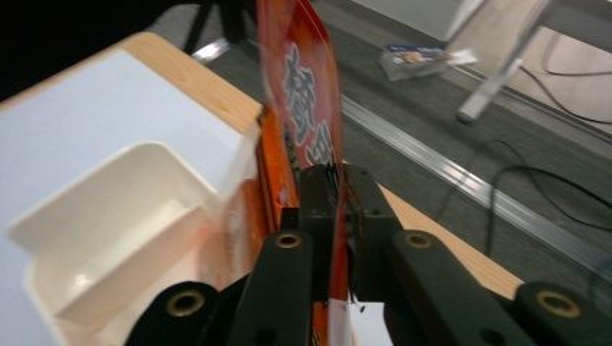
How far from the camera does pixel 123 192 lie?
276 millimetres

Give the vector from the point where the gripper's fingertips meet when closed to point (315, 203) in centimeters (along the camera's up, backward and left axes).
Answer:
(-0.2, 2.6, 0.6)

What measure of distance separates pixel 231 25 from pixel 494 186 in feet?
4.241

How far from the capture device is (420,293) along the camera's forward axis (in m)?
0.057

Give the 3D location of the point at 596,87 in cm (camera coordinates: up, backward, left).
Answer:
(38.9, -141.9, -132.5)

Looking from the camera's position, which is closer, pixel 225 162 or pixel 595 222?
pixel 225 162

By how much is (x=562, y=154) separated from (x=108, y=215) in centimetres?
152.5

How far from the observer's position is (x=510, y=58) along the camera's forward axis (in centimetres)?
131.8

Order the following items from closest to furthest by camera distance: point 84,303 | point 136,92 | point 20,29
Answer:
point 84,303
point 136,92
point 20,29

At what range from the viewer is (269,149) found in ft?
0.496

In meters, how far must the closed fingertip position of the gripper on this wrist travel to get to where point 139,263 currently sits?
0.209

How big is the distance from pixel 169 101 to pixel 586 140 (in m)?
1.578

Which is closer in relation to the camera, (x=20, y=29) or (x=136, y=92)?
(x=136, y=92)

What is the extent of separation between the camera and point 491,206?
109.8 cm

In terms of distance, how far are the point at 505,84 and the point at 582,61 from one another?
466 mm

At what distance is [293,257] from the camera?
0.065 meters

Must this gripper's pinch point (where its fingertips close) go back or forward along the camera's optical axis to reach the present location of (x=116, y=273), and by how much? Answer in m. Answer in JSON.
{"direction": "forward", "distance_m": 0.125}

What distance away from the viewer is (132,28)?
1194mm

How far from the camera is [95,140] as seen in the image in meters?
0.373

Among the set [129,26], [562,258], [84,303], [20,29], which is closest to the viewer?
[84,303]

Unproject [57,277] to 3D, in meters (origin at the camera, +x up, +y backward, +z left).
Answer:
(-0.087, -0.257, 0.205)

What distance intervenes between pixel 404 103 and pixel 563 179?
2.153 ft

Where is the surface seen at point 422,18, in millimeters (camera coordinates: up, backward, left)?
(712, -1433, -536)

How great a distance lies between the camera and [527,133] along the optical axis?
4.195ft

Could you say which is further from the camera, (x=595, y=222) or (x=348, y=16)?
(x=348, y=16)

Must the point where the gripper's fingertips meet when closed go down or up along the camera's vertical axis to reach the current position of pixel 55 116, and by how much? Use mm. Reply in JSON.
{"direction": "up", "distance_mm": 78}

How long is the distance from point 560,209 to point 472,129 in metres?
0.419
